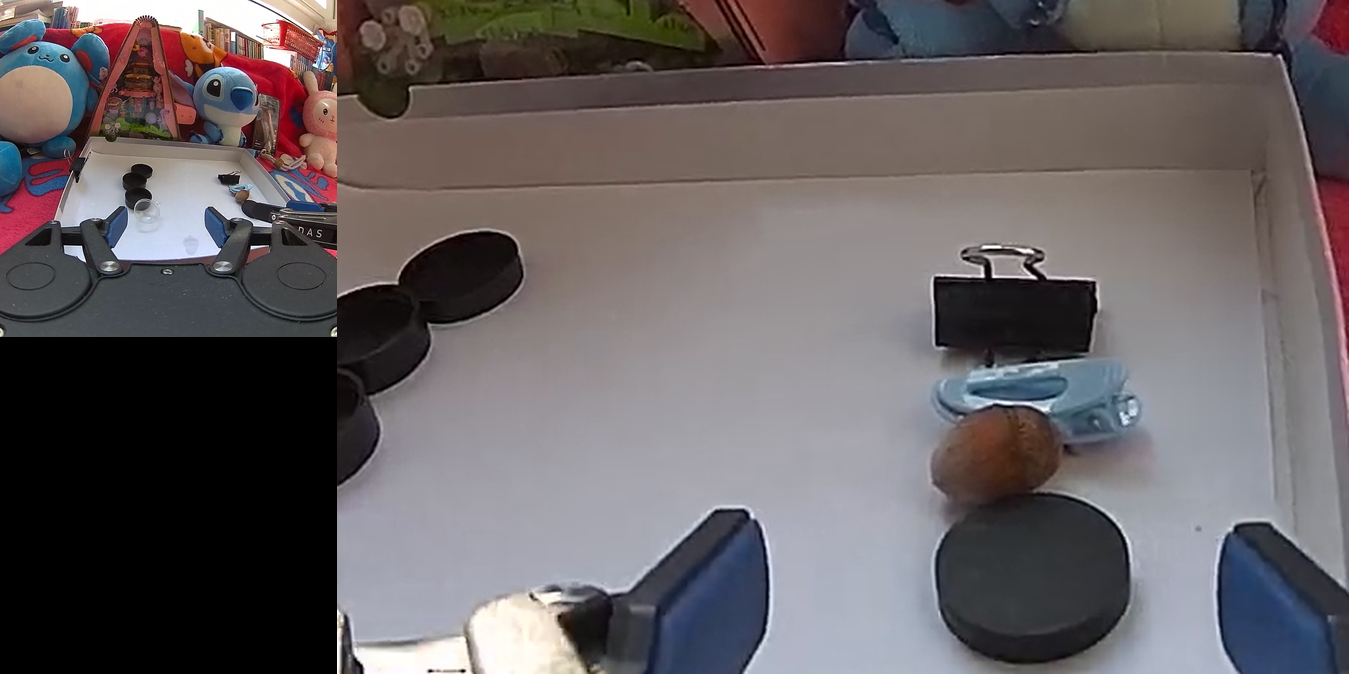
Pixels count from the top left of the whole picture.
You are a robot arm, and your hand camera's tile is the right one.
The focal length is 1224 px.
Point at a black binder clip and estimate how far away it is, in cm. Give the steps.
Location: (1016, 308)
Endpoints: (934, 301), (1096, 301)
Size in the image = 1096 - 934 = 162 px
Actual size ~ 3.4 cm
Distance from the camera = focal length * actual size / size in the image = 1224 * 3.4 / 162 = 25.7 cm
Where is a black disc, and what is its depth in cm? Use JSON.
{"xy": [1032, 573], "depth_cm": 20.2}
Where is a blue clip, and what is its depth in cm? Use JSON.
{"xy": [1040, 393], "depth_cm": 23.8}
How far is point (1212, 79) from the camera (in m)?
0.302
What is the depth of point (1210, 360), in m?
0.253
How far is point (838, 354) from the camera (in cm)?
26.6
